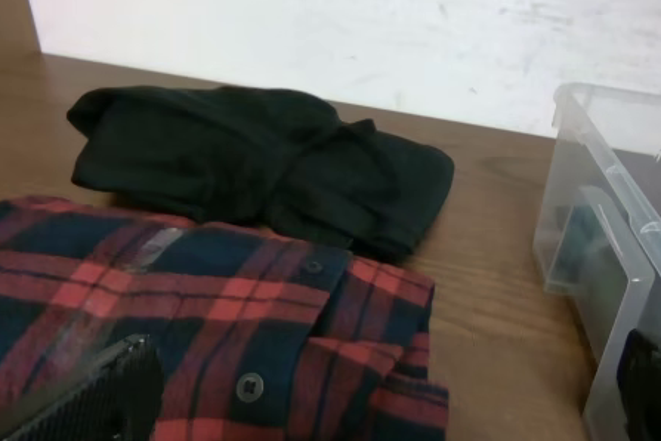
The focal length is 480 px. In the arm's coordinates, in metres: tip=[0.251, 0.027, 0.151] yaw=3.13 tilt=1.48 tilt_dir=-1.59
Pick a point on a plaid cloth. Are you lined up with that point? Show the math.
Plaid cloth: pixel (53, 275)
Where the gripper would land if lowered straight down: below the picture
Gap right in the picture ~ -0.148 m
Gap up in the picture ~ 0.115 m
Picture right, in the arm's axes = (cos(yaw), sin(yaw)) = (cos(3.13), sin(3.13)) = (-1.000, 0.012)
Picture up, in the arm's axes = (-sin(yaw), cos(yaw)) = (-0.012, -1.000)
Move = gap right * picture right + gap up * picture up = -0.148 * (-1.000, 0.012) + 0.115 * (-0.012, -1.000) = (0.147, -0.117) m
Target = tip + move = (0.251, 0.027) + (0.147, -0.117) = (0.398, -0.090) m
Distance to move = sqrt(0.147**2 + (-0.117)**2) = 0.188 m
Lined up (within 0.02 m)? 0.188 >= 0.02, so no
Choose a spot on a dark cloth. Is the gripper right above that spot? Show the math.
Dark cloth: pixel (231, 154)
Where the gripper would land if lowered straight down: below the picture
Gap right in the picture ~ -0.096 m
Gap up in the picture ~ 0.249 m
Picture right, in the arm's axes = (cos(yaw), sin(yaw)) = (cos(3.13), sin(3.13)) = (-1.000, 0.012)
Picture up, in the arm's axes = (-sin(yaw), cos(yaw)) = (-0.012, -1.000)
Move = gap right * picture right + gap up * picture up = -0.096 * (-1.000, 0.012) + 0.249 * (-0.012, -1.000) = (0.093, -0.250) m
Target = tip + move = (0.251, 0.027) + (0.093, -0.250) = (0.344, -0.223) m
Distance to move = sqrt(0.093**2 + (-0.250)**2) = 0.267 m
Lined up (within 0.02 m)? 0.267 >= 0.02, so no
